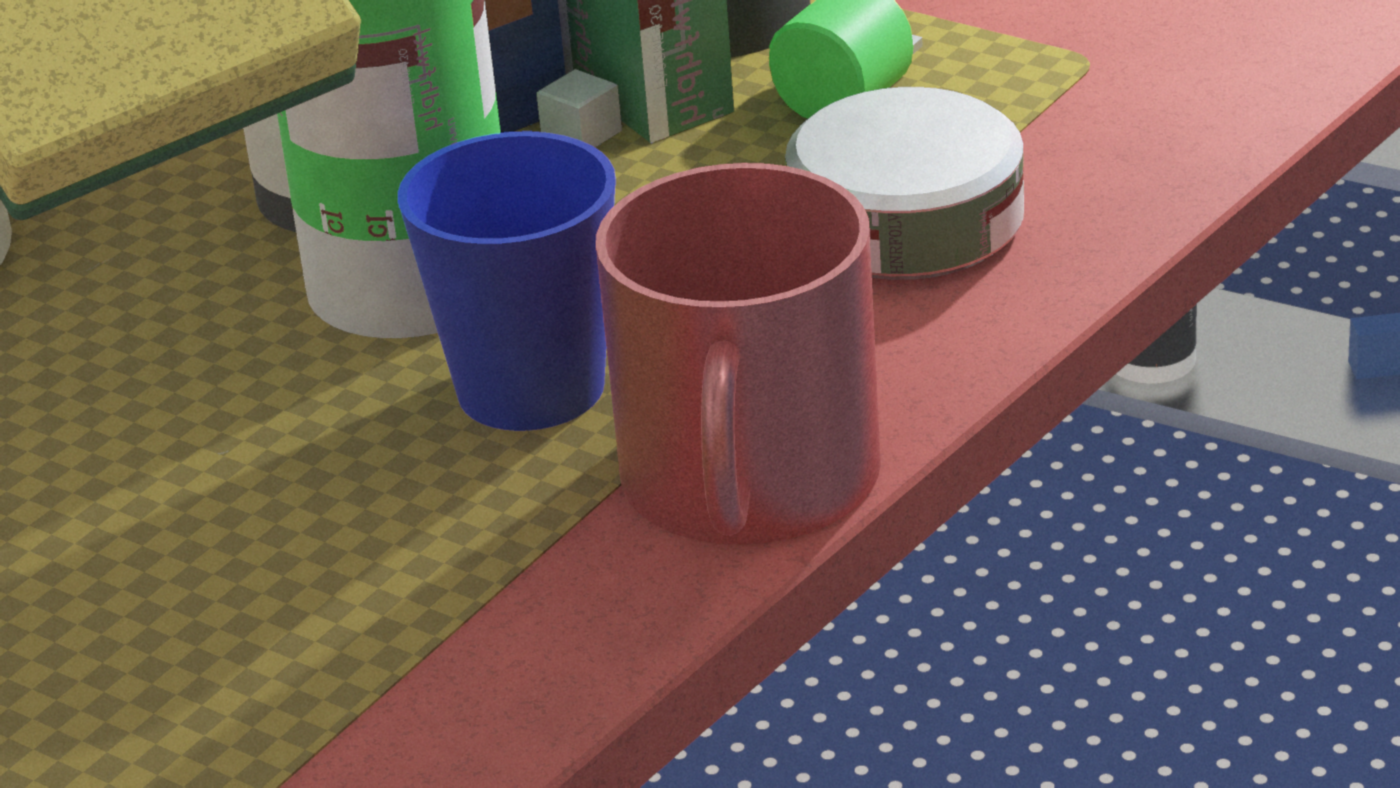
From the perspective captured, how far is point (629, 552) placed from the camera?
1.029m

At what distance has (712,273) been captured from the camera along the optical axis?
3.494 ft

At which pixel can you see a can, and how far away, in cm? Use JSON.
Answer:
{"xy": [920, 175], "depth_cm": 113.8}

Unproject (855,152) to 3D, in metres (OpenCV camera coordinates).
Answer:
(0.055, -0.086, 1.155)

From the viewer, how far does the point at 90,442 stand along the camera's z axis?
1.100 metres

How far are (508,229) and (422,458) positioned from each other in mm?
86

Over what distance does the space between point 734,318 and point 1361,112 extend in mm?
362

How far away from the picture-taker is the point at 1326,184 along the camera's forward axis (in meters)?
1.229

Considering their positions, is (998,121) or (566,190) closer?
(566,190)

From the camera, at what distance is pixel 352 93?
1.086 metres

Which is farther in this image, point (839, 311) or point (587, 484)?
point (587, 484)

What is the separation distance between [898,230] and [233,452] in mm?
243

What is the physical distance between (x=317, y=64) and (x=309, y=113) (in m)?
0.313

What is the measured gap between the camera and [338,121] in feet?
3.587

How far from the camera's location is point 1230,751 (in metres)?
2.184

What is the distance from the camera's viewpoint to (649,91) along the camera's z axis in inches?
48.36

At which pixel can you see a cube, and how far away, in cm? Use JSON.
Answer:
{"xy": [580, 108], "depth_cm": 122.6}

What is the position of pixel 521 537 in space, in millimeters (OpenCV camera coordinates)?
(-57, 46, 1037)

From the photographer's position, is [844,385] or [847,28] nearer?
[844,385]
